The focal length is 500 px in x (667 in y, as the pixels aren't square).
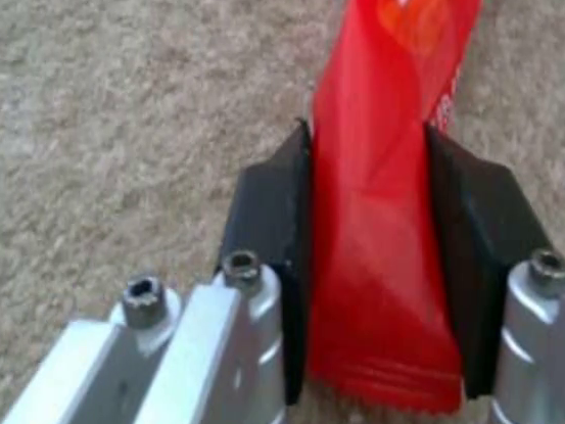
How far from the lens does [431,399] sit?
10.6 centimetres

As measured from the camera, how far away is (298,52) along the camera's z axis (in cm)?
17.5

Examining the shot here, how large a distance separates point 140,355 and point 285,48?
0.116 metres

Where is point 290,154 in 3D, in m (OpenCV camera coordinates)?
(0.002, -0.010, 0.113)

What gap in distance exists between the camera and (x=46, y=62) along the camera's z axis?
17.0 cm

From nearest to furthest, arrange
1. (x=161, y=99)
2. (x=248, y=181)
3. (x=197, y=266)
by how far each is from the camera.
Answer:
(x=248, y=181)
(x=197, y=266)
(x=161, y=99)

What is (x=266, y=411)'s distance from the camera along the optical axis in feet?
0.285

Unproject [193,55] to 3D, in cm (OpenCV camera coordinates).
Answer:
(-3.0, -4.1, 17.3)

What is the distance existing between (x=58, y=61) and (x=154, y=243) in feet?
0.219

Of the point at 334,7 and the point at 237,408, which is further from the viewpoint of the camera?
the point at 334,7

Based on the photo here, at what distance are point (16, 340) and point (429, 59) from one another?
0.115 meters

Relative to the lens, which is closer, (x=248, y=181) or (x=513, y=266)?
(x=513, y=266)

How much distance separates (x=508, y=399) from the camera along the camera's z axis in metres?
0.085

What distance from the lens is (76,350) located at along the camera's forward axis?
0.072m

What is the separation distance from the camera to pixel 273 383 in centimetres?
8.6

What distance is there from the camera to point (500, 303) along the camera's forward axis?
3.33 inches

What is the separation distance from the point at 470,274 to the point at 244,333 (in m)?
0.044

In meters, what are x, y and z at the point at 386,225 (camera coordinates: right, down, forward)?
(0.023, 0.002, 0.109)

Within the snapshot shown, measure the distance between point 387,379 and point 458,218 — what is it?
3.0cm

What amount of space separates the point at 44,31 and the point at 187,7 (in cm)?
4.9

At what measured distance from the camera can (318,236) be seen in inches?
4.49

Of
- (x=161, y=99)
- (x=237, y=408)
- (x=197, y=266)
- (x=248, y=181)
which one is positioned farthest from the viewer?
(x=161, y=99)

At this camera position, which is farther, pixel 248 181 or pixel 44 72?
pixel 44 72
